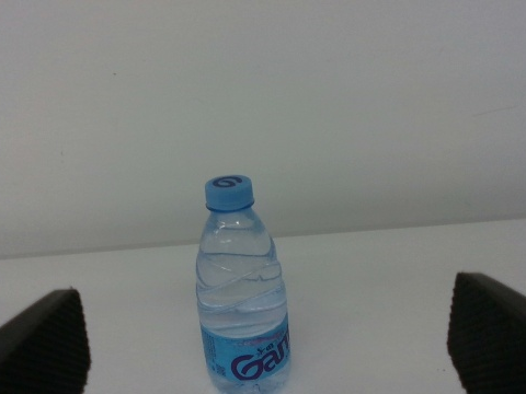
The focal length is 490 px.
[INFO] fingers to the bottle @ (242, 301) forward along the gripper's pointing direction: 17.9 cm.
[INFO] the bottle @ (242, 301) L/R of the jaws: Left.
